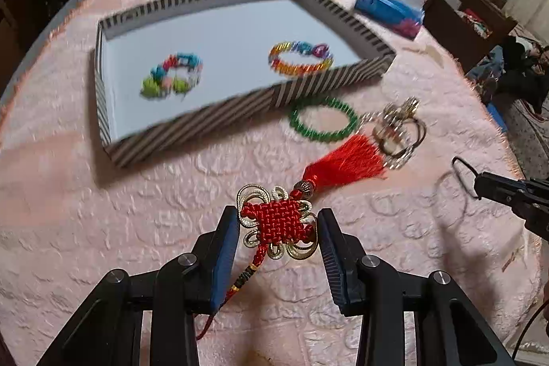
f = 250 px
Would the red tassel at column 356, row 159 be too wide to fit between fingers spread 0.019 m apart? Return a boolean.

True

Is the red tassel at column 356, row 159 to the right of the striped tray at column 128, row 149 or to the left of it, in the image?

Right.

